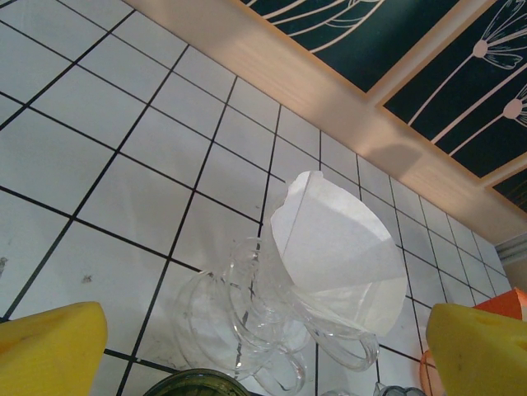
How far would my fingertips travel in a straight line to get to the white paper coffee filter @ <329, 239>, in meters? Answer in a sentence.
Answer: The white paper coffee filter @ <329, 239> lies roughly 0.154 metres from the fingertips.
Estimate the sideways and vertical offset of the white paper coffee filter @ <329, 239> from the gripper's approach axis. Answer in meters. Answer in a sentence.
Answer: The alignment correction needed for the white paper coffee filter @ <329, 239> in the tool frame is 0.048 metres to the right and 0.060 metres down.
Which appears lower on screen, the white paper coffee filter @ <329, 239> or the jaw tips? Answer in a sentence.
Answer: The jaw tips are lower in the photo.
